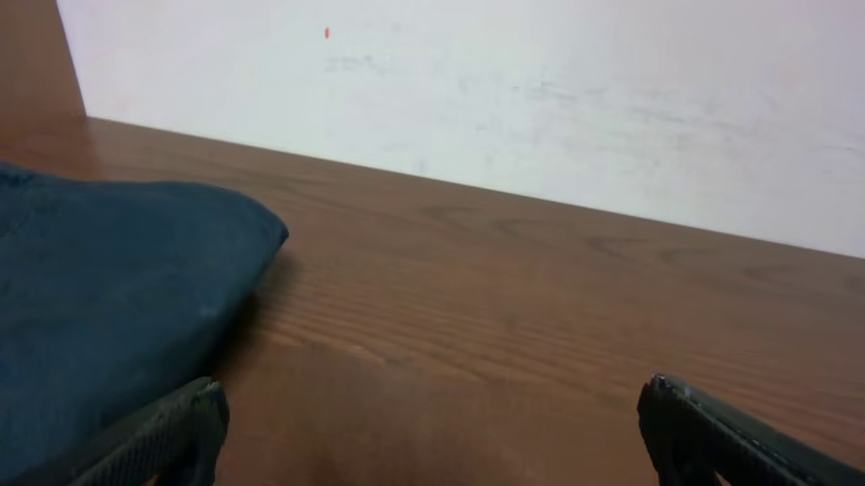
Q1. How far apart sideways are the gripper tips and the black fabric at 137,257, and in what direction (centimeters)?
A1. Best guess: 17.5 cm left.

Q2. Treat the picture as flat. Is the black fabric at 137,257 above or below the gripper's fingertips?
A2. The black fabric at 137,257 appears above the gripper's fingertips in the picture.

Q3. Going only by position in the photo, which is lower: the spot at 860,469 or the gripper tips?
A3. In the photo, the spot at 860,469 appears lower than the gripper tips.

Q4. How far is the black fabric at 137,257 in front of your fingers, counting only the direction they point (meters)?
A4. Approx. 0.155 m.

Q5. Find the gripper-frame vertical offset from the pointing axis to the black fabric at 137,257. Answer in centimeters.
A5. Go 4.7 cm down.

